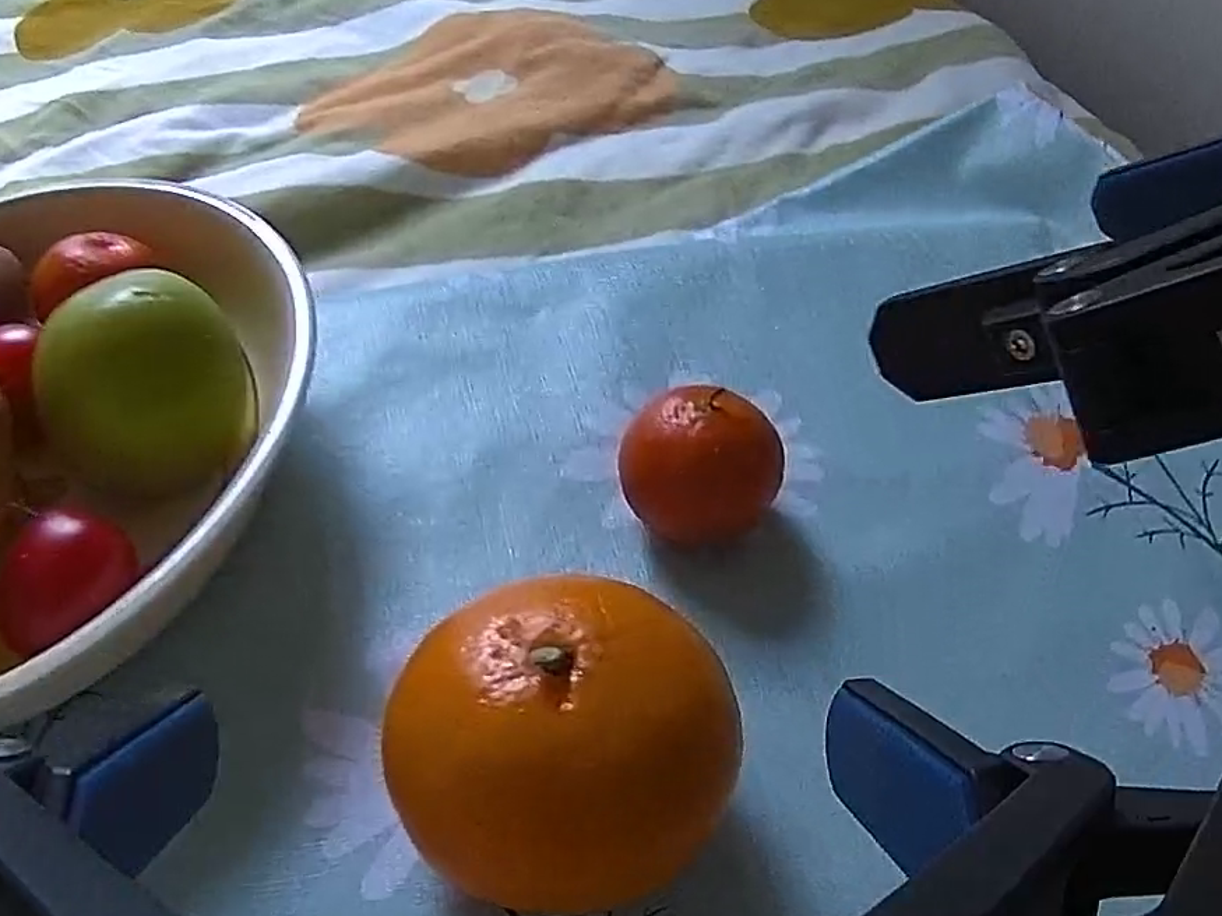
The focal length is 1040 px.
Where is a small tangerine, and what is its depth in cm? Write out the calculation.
Location: (703, 461)
Edges: (640, 408), (758, 525)
Size in the image = √((758 - 640)² + (525 - 408)²) = 166 px
Actual size ≈ 3.7 cm
Distance = focal length × actual size / size in the image = 1040 × 3.7 / 166 = 23.2 cm
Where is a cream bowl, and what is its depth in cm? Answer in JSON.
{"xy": [263, 458], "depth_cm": 21.0}
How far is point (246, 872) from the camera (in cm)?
18.6
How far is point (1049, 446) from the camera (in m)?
0.25
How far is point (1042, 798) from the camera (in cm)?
8.7
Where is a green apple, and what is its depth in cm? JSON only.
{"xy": [144, 381], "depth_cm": 22.3}
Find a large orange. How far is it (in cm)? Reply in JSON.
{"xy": [563, 744], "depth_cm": 15.4}
